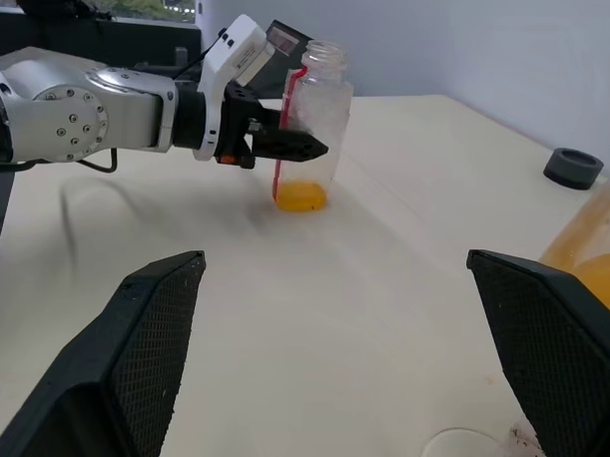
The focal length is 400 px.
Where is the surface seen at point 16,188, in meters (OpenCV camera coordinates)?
(-0.280, -0.039, 0.372)

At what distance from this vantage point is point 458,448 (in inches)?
8.97

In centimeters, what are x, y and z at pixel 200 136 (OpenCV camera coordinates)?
(-8.4, -7.4, 31.3)

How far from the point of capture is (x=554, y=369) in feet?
0.23

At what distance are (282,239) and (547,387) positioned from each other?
29.7 cm

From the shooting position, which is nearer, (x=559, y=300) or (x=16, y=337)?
(x=559, y=300)

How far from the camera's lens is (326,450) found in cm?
21.8

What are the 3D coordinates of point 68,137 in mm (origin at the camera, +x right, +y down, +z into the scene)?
(-163, -63, 265)

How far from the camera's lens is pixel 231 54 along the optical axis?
0.933ft

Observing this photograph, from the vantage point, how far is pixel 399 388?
0.835 feet

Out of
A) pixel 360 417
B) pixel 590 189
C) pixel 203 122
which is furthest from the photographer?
pixel 590 189

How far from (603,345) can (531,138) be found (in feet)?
2.43

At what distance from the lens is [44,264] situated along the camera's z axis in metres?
0.30

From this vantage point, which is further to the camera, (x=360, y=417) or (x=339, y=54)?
(x=339, y=54)

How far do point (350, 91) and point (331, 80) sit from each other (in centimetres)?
2.4

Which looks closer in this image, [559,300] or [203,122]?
[559,300]

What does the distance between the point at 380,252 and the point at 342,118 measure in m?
0.13

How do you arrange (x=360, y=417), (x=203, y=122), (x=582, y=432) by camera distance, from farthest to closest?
(x=203, y=122), (x=360, y=417), (x=582, y=432)

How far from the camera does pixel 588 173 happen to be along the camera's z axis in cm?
53.3

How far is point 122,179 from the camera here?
40.6 centimetres

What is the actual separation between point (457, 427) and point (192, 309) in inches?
8.37

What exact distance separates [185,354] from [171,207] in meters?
0.31

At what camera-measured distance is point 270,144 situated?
1.099ft
